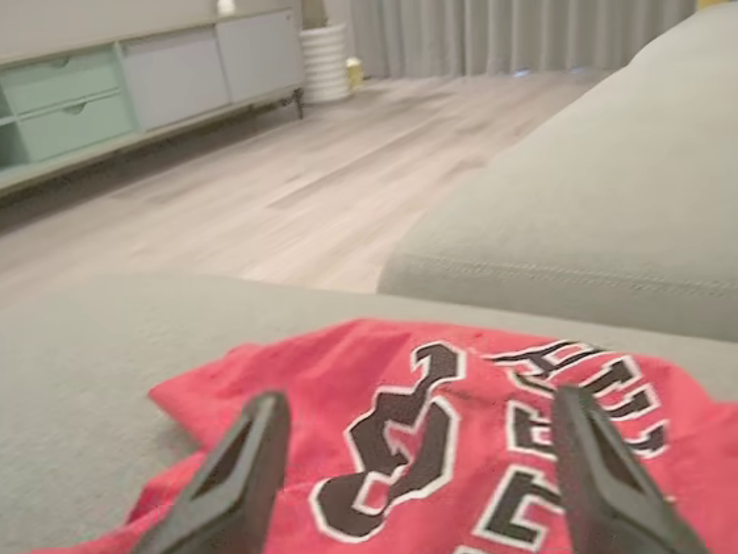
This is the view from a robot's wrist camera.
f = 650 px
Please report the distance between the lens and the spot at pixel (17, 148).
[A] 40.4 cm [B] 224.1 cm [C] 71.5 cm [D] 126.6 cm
B

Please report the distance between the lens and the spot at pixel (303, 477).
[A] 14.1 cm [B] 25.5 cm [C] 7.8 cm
B

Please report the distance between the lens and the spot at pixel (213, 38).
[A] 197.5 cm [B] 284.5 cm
B

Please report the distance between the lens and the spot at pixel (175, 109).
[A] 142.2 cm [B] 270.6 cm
B

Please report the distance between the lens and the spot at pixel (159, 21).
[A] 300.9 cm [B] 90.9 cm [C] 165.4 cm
A

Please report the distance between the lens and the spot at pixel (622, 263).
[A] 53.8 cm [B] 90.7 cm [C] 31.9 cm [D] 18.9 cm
A

